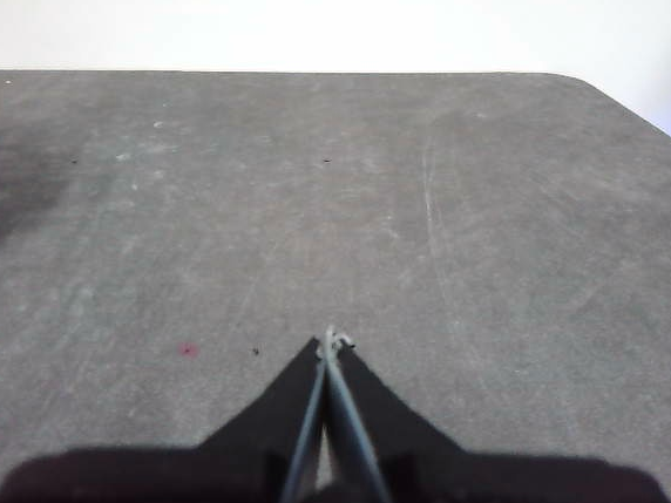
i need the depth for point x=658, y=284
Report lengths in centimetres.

About 35.0 centimetres.

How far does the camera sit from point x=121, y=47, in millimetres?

Around 679 millimetres.

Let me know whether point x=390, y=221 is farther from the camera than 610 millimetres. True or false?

False

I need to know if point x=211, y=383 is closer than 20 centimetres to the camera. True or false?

False

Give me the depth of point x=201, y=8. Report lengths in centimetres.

The depth is 66.0 centimetres.

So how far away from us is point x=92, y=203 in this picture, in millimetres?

Close to 410 millimetres.

